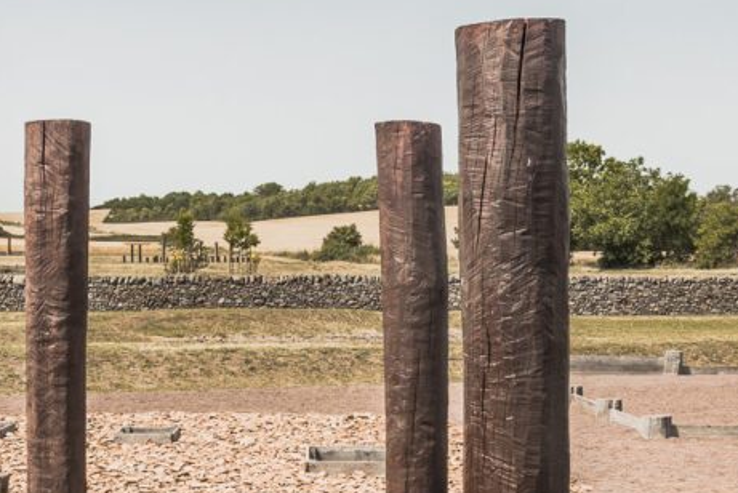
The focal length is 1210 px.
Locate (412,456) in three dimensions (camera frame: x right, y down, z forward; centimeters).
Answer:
(34, 169, 976)

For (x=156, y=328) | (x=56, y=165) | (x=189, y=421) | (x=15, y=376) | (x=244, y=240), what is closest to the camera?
(x=56, y=165)

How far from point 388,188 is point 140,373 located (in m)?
18.7

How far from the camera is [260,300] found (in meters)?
45.2

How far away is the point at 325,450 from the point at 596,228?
6087 centimetres

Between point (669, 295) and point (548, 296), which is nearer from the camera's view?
point (548, 296)

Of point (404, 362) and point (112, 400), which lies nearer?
point (404, 362)

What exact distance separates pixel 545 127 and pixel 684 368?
23.8m

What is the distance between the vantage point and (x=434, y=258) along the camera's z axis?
961 cm

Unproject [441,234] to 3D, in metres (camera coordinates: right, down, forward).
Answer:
(0.55, -0.09, 9.46)

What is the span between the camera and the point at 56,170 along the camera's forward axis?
917 centimetres

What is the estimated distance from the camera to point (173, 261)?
4965cm

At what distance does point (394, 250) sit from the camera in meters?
9.50

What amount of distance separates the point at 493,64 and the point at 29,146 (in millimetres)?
4560

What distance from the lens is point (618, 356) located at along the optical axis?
31.7 m

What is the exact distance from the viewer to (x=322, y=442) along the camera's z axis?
58.4 feet

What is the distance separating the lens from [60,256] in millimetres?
9212

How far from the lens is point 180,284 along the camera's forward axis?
43950mm

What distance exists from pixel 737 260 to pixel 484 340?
72039 millimetres

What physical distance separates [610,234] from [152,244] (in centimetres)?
2785

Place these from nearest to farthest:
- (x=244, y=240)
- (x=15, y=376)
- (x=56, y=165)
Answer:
1. (x=56, y=165)
2. (x=15, y=376)
3. (x=244, y=240)

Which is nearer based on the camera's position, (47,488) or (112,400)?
(47,488)

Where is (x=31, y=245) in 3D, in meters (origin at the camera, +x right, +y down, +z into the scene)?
(-2.66, -0.01, 9.36)
